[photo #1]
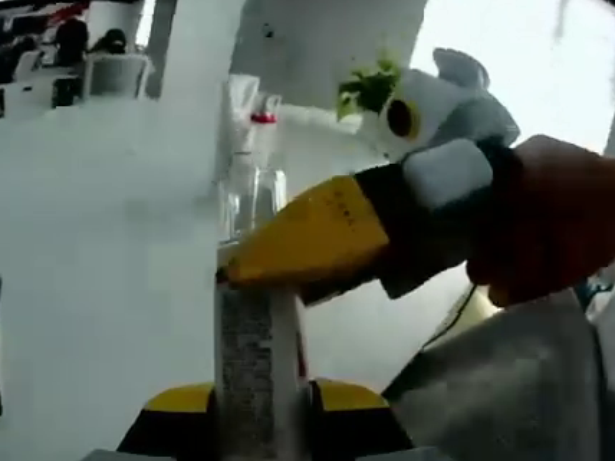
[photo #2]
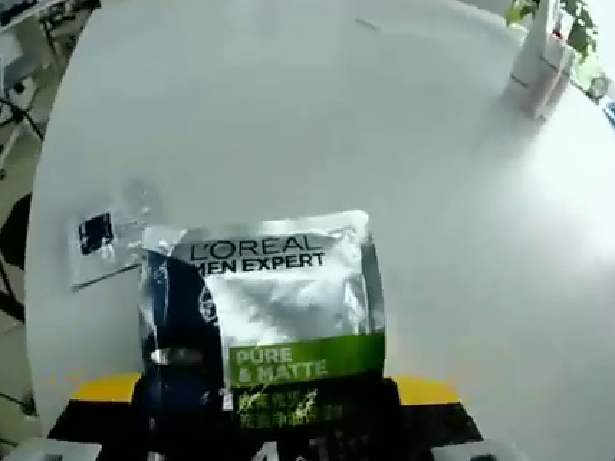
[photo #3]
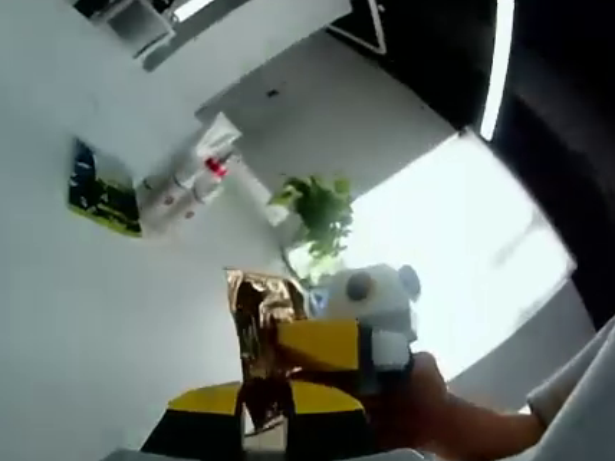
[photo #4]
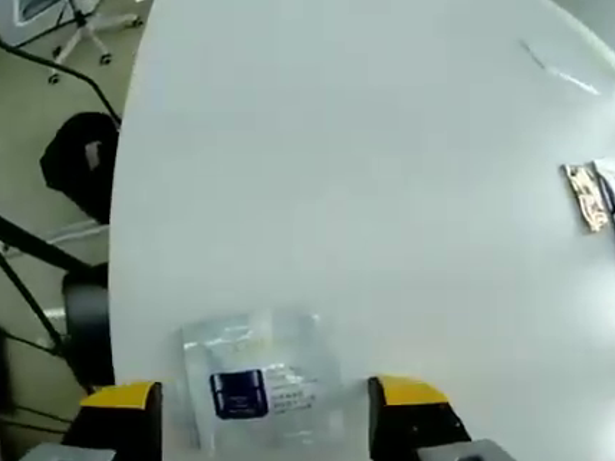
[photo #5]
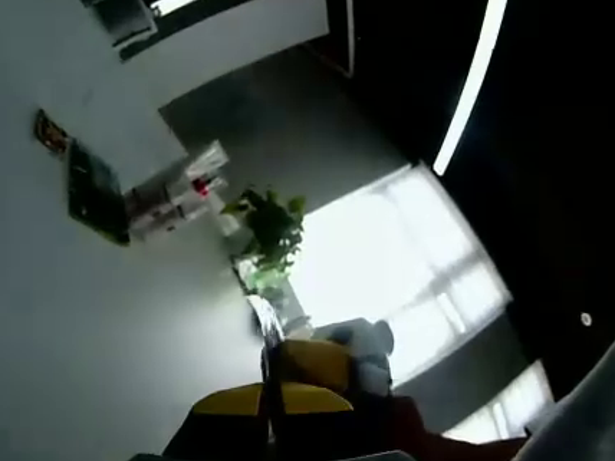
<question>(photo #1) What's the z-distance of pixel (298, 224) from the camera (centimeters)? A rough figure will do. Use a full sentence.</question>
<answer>In camera coordinates, pixel (298, 224) has a depth of 9 centimeters.</answer>
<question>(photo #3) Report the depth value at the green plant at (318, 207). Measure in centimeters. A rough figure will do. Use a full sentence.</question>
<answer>The image puts the green plant at (318, 207) at a depth of 119 centimeters.</answer>
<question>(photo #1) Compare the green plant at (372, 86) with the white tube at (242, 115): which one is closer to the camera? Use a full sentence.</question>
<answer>Looking at the green plant at (372, 86) and the white tube at (242, 115), the camera sits closer to the white tube.</answer>
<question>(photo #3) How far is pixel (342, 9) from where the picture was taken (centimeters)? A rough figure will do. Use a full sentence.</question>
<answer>The camera is separated from pixel (342, 9) by 269 centimeters.</answer>
